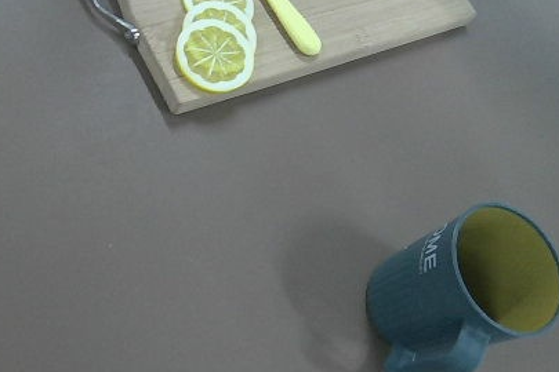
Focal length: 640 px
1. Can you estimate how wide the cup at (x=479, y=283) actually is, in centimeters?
7.3 cm
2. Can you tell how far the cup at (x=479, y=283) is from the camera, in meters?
0.445 m
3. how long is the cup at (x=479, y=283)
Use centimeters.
11.9 cm
